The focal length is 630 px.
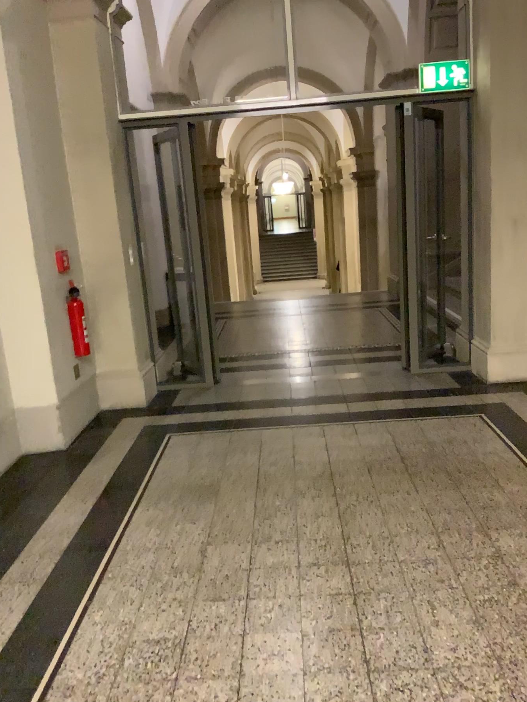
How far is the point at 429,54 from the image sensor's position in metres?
4.72

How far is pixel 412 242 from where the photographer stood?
4886 millimetres

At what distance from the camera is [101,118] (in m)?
4.40

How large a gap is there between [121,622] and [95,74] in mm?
3640

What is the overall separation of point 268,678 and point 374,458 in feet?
5.66

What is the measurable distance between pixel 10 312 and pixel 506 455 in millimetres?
2998

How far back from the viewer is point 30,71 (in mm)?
3941

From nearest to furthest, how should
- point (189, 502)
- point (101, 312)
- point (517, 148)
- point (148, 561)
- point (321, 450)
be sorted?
point (148, 561) < point (189, 502) < point (321, 450) < point (517, 148) < point (101, 312)

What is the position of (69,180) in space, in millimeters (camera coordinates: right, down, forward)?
(-1370, -1202, 4389)

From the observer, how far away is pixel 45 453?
3.98m

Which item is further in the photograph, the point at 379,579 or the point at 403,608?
the point at 379,579

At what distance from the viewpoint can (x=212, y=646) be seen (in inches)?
83.6

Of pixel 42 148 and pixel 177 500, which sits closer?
pixel 177 500

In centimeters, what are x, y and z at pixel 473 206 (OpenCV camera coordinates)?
(157, -107, 464)

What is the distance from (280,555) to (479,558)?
80 centimetres

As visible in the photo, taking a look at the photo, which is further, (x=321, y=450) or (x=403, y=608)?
(x=321, y=450)

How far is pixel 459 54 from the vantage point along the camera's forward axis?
453 centimetres

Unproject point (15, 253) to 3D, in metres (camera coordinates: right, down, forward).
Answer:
(-1.49, -0.58, 3.75)

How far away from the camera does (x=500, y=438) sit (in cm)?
369

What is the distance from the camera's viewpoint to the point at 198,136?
494 centimetres

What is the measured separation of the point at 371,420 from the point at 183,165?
8.00ft

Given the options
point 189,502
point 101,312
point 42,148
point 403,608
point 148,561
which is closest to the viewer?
point 403,608

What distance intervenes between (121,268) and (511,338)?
2929mm
